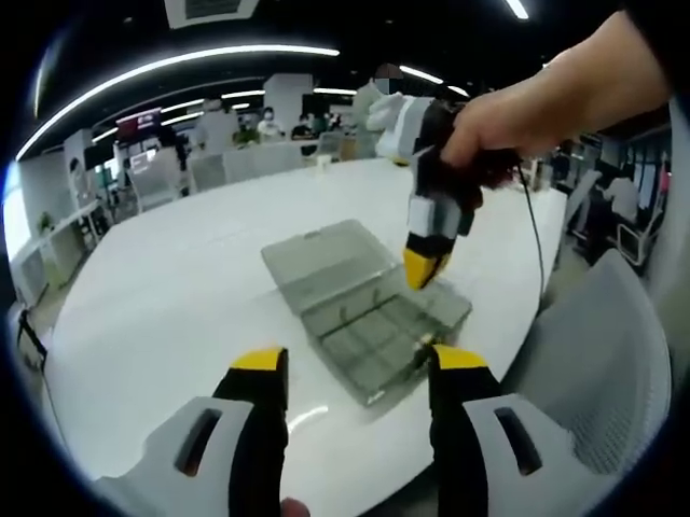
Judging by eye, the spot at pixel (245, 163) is one hundred four centimetres from the camera.
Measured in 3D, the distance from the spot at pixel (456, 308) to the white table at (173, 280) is forty-eight centimetres.
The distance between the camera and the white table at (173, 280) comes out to thirty-four centimetres.
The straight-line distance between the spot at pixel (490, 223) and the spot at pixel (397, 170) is sixty-eight centimetres.
